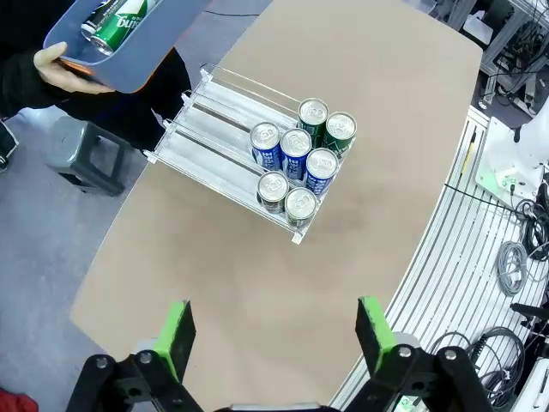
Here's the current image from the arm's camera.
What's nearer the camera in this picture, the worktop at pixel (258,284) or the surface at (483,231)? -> worktop at pixel (258,284)
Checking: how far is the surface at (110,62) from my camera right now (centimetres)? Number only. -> 31.5
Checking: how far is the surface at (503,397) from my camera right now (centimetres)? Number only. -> 58.7
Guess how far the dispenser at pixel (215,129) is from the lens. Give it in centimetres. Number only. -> 65.0
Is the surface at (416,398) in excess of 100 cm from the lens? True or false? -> False
